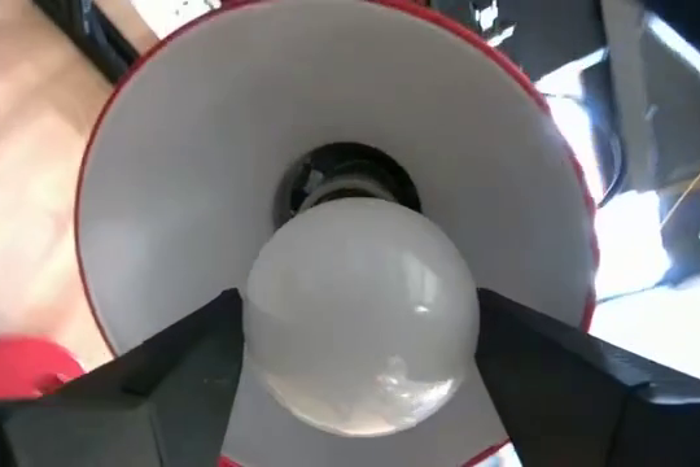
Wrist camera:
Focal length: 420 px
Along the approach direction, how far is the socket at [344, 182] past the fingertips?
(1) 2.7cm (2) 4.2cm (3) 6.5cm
2
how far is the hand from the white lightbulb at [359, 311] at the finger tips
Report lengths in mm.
19mm.
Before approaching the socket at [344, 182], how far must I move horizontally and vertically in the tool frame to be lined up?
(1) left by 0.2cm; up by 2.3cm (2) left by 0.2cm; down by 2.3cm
1
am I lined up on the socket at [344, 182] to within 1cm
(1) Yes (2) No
2
